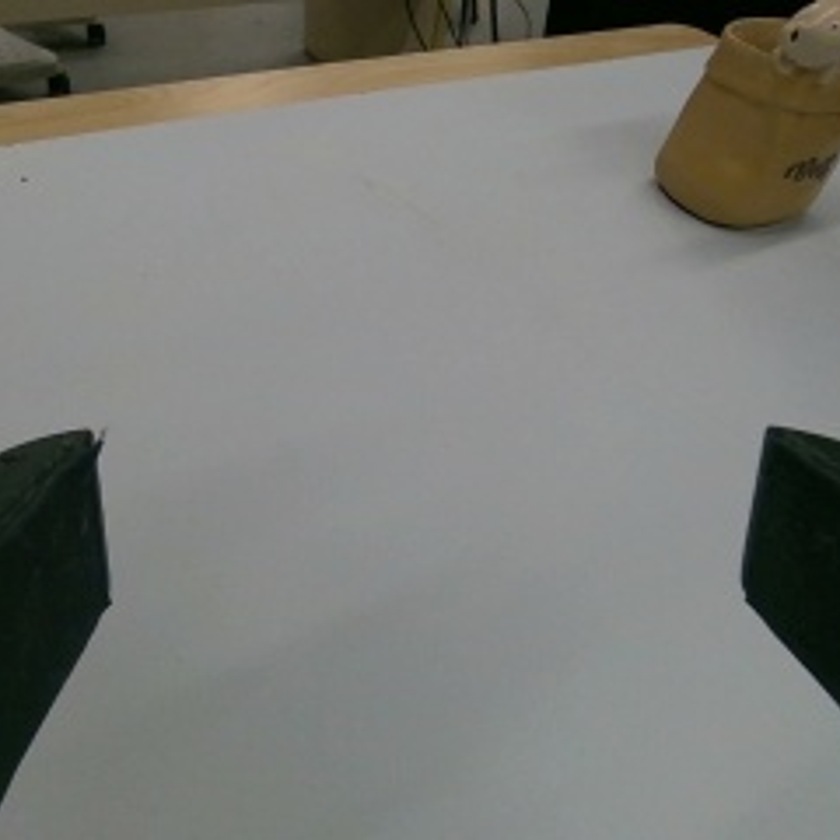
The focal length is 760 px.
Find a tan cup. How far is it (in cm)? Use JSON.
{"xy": [750, 152], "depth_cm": 34.9}
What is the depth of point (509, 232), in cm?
35.5
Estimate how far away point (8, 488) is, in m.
0.080
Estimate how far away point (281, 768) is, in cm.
17.6
